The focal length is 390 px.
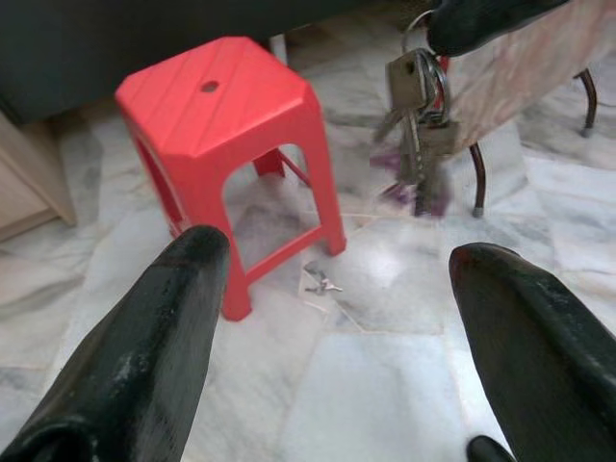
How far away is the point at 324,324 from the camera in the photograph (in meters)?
0.856

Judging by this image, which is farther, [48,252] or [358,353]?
[48,252]

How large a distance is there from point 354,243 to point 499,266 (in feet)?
2.922

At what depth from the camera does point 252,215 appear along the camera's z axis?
1.035 meters

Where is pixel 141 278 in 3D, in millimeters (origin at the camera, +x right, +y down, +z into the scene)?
(-32, 9, 73)

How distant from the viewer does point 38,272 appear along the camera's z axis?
969 millimetres

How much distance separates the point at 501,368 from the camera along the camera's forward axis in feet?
0.257

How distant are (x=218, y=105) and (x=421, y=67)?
50.2 centimetres

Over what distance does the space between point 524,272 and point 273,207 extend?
38.64 inches

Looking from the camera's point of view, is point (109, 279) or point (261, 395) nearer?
point (261, 395)

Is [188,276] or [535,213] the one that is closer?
[188,276]

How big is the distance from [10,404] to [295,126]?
807 millimetres

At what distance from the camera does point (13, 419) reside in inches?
30.66

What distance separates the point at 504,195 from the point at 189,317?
1.099 meters

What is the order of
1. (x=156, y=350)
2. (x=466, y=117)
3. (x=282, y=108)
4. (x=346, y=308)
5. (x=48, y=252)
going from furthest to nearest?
1. (x=48, y=252)
2. (x=346, y=308)
3. (x=466, y=117)
4. (x=282, y=108)
5. (x=156, y=350)

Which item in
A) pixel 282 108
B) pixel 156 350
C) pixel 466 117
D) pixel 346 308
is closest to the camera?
pixel 156 350

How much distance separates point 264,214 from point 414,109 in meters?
0.881

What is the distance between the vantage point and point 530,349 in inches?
2.68

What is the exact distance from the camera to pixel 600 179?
3.423 feet

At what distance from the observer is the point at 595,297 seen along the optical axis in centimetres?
85.7

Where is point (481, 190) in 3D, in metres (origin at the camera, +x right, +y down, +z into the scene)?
(0.408, -0.096, 0.943)

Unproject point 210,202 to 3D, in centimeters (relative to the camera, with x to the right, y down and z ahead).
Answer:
(-16.0, -4.3, 61.3)

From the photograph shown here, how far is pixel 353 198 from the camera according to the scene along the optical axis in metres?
1.049
